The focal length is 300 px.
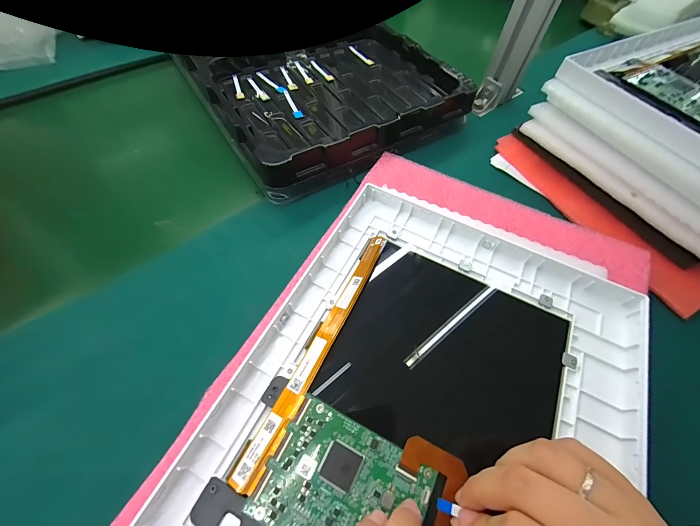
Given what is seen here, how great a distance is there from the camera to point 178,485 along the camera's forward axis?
17.9cm

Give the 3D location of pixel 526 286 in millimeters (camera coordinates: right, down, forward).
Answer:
(152, 21, 255)

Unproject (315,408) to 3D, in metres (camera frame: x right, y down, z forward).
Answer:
(-0.023, 0.096, 0.195)

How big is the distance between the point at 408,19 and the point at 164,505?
1.003 m

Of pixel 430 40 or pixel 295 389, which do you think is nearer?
pixel 295 389

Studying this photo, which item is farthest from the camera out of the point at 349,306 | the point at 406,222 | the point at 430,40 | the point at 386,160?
the point at 430,40

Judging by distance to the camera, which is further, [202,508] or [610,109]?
[610,109]

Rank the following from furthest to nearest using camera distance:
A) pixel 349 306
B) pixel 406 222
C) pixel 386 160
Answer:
1. pixel 386 160
2. pixel 406 222
3. pixel 349 306

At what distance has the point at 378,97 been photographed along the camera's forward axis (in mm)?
405

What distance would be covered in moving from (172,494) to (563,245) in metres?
0.378

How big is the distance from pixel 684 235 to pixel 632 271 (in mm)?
56

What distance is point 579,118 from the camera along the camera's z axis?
0.326 meters

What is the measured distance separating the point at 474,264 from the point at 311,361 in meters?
0.165

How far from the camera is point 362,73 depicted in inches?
17.13

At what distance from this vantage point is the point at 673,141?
0.273 m

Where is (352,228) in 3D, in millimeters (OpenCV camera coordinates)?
(3, -33, 280)

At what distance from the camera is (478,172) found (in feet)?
1.249

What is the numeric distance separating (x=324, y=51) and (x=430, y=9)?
0.478m

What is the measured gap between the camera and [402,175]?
1.104 feet

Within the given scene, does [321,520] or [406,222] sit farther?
[406,222]

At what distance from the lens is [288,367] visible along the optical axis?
0.214 meters

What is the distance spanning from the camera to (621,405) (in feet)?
0.691

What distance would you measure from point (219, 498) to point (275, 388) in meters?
0.065
